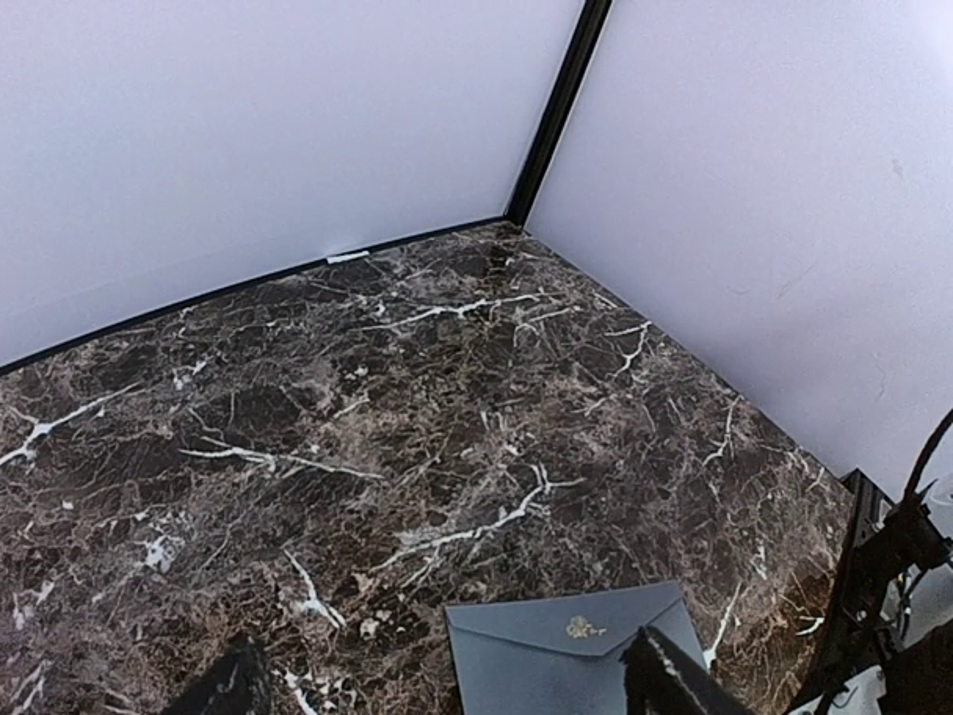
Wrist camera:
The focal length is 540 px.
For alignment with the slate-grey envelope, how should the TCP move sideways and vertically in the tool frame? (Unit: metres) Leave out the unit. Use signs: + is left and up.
(-0.070, -0.244)
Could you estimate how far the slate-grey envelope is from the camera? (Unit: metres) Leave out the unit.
0.344
